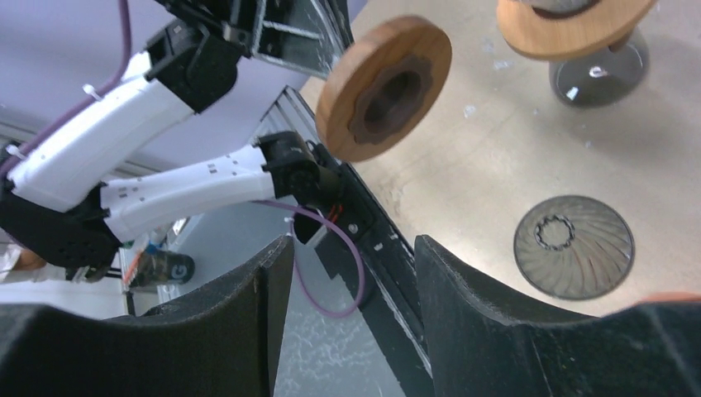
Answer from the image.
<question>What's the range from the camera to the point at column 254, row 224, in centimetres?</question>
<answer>Close to 70.5 centimetres.</answer>
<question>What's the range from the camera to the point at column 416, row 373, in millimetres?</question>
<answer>432 millimetres or so.</answer>
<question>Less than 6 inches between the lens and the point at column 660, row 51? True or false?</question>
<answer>False</answer>
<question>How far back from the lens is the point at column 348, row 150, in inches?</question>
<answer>Roughly 9.3 inches.</answer>
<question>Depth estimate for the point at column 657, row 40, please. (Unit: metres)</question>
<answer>Looks like 0.366 metres.</answer>
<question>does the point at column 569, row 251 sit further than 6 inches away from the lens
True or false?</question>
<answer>True</answer>
